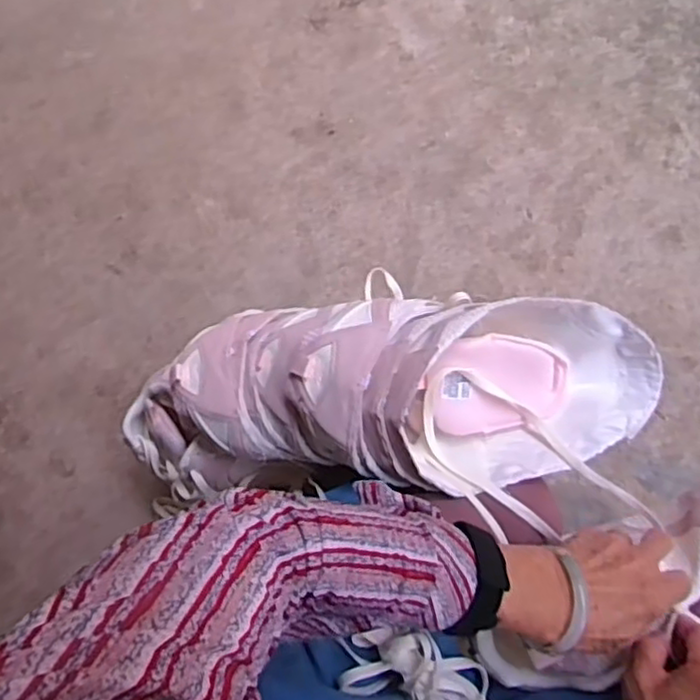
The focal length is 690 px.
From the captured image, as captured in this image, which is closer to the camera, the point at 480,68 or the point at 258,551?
the point at 258,551

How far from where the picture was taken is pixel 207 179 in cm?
101.8

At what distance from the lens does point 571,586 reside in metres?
0.440

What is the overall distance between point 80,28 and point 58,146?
216 millimetres

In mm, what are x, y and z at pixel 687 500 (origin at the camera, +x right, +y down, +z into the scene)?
(265, 118, 542)

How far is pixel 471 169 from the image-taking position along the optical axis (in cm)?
102.9

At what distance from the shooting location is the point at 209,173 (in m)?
1.021

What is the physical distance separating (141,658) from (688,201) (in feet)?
3.375

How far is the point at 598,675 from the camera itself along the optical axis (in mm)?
505

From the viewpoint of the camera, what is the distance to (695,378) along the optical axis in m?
0.938

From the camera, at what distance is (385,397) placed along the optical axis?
516mm

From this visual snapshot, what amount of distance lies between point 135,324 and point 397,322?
1.740 feet

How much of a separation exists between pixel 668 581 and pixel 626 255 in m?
0.632

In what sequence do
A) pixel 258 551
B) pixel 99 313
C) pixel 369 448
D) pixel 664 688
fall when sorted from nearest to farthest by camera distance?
pixel 258 551
pixel 664 688
pixel 369 448
pixel 99 313

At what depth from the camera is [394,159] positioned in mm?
1030

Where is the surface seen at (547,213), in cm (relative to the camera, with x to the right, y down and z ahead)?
(28.9, -19.9, 100.9)

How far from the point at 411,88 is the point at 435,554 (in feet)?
2.798

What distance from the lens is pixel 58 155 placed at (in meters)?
1.029

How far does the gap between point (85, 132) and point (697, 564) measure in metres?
0.972

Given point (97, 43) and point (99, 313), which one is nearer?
point (99, 313)

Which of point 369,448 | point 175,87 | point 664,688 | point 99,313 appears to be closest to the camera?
point 664,688

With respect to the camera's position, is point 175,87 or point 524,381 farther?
point 175,87

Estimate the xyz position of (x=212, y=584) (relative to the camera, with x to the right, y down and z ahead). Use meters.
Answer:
(-0.054, 0.092, 0.271)
